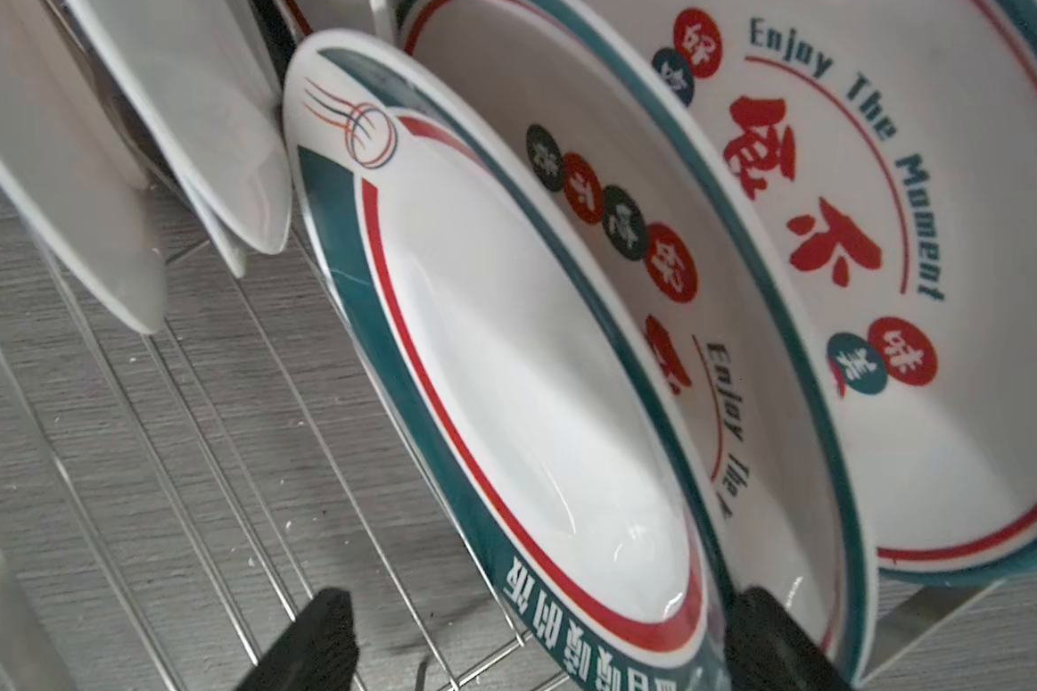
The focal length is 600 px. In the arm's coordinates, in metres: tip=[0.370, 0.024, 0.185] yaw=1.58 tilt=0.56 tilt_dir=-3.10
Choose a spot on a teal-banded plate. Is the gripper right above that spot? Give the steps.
Teal-banded plate: pixel (507, 360)
Going straight down, the gripper lands at: (544, 469)
Gap right in the image: about -0.012 m
Gap up in the image: about 0.034 m
Image right, in the arm's axes = (cos(yaw), sin(yaw)) = (cos(1.58), sin(1.58)) = (-0.009, 1.000)
Image up, in the arm's axes = (-sin(yaw), cos(yaw)) = (-1.000, -0.009)
Move = gap right * image right + gap up * image up = -0.012 * (-0.009, 1.000) + 0.034 * (-1.000, -0.009) = (-0.034, -0.012) m
New position = tip + move = (0.370, 0.024) + (-0.034, -0.012) = (0.336, 0.012) m
Distance to move = sqrt((-0.034)^2 + (-0.012)^2) = 0.036 m
Lined up (within 0.02 m)? 0.036 >= 0.02, so no
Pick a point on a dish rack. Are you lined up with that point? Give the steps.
Dish rack: pixel (478, 683)
Going straight down, the gripper lands at: (544, 469)
Gap right in the image: about -0.029 m
Gap up in the image: about -0.099 m
Image right, in the arm's axes = (cos(yaw), sin(yaw)) = (cos(1.58), sin(1.58)) = (-0.009, 1.000)
Image up, in the arm's axes = (-sin(yaw), cos(yaw)) = (-1.000, -0.009)
Move = gap right * image right + gap up * image up = -0.029 * (-0.009, 1.000) + (-0.099) * (-1.000, -0.009) = (0.099, -0.028) m
New position = tip + move = (0.370, 0.024) + (0.099, -0.028) = (0.469, -0.004) m
Distance to move = sqrt(0.099^2 + (-0.028)^2) = 0.103 m
Lined up (within 0.02 m)? 0.103 >= 0.02, so no
